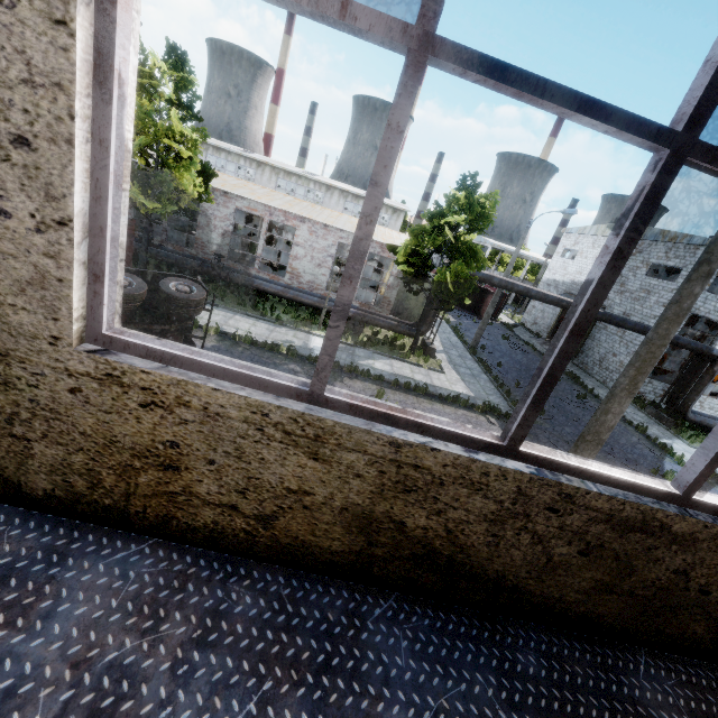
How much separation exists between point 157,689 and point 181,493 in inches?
26.9

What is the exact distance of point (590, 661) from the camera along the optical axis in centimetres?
188

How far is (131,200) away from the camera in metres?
16.4

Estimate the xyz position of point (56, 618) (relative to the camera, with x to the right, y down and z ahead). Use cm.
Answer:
(-116, 99, 137)

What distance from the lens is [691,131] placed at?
1.17 metres

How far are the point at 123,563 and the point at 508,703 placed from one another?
1.82 meters

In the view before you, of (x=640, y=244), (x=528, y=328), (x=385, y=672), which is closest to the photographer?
(x=385, y=672)

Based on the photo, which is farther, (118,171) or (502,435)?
(502,435)

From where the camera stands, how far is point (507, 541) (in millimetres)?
1755

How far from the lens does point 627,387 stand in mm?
6465

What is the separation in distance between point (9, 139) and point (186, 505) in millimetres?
1516

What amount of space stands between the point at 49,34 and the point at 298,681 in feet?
7.69

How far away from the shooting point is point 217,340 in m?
14.3

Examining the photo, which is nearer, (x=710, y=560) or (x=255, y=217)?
(x=710, y=560)

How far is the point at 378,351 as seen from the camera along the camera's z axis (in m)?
18.5

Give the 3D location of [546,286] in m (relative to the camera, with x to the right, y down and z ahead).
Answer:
(21.07, -8.11, 40.25)

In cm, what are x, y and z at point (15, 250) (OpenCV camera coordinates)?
(-121, -38, 126)

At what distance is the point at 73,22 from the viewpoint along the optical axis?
102cm

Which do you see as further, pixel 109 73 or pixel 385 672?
pixel 385 672

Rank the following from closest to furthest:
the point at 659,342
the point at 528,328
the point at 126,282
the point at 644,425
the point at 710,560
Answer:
the point at 710,560
the point at 659,342
the point at 126,282
the point at 644,425
the point at 528,328

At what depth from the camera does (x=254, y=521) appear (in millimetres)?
1721

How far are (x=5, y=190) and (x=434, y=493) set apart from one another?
6.47 feet

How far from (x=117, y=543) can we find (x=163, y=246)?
21.9m
